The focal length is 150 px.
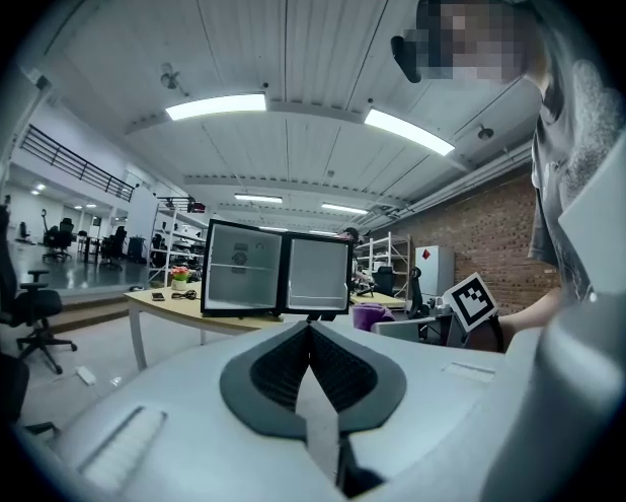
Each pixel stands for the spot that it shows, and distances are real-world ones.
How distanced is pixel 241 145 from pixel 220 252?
7.421 ft

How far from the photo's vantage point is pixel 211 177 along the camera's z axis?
296.6cm

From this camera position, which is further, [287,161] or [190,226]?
[190,226]

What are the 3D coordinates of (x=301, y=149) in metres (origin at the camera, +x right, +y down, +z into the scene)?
(-0.179, -1.625, 2.178)

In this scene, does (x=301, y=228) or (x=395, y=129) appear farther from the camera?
(x=301, y=228)

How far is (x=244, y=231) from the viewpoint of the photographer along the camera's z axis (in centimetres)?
75.8

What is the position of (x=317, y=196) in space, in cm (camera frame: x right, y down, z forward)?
(11.4, -133.0, 358.5)

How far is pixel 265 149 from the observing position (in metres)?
2.17

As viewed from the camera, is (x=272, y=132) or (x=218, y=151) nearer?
(x=272, y=132)

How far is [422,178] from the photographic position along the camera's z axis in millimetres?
2485

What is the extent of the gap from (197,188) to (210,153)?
60.21 inches

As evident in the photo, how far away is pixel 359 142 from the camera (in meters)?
1.91

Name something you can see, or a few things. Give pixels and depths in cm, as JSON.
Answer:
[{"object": "fridge", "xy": [245, 281], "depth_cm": 83.5}]

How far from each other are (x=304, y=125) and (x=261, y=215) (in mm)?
3225

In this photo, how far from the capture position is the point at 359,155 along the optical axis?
220.3cm

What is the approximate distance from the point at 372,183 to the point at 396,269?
2275mm

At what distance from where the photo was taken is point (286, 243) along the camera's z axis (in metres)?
0.82

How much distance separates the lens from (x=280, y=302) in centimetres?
79.6
